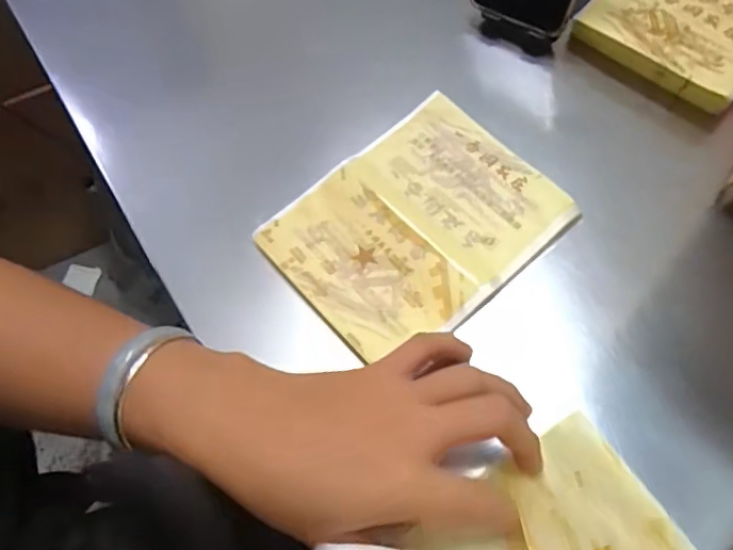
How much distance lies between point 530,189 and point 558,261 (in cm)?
15.9

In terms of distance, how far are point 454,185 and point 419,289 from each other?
7.6 cm

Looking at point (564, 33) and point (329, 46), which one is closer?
point (564, 33)

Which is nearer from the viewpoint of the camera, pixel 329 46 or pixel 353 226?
pixel 353 226

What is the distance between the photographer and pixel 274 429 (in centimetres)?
25.6

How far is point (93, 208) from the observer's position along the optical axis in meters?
1.04

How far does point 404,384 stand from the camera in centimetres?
28.3

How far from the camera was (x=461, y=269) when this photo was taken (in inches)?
13.30

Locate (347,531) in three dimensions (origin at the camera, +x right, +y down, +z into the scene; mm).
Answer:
(-7, 105, 255)

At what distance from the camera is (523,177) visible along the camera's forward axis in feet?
1.20

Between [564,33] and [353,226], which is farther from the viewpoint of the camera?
[564,33]

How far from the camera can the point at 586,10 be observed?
1.320 feet

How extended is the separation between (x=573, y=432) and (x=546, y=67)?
0.27 m

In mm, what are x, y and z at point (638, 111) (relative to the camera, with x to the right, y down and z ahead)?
(200, -120, 413)

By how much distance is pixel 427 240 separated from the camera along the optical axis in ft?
1.14

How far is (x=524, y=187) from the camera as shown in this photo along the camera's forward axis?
0.36 m

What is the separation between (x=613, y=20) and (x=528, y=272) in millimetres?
216

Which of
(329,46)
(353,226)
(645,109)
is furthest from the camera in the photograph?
(329,46)

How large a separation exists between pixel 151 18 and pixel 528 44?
449 millimetres

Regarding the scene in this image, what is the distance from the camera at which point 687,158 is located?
1.356 ft

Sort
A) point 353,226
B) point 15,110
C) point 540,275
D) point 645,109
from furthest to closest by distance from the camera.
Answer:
1. point 15,110
2. point 540,275
3. point 645,109
4. point 353,226

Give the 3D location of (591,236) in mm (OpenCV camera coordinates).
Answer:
(189, -33, 479)

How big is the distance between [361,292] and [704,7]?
0.33m
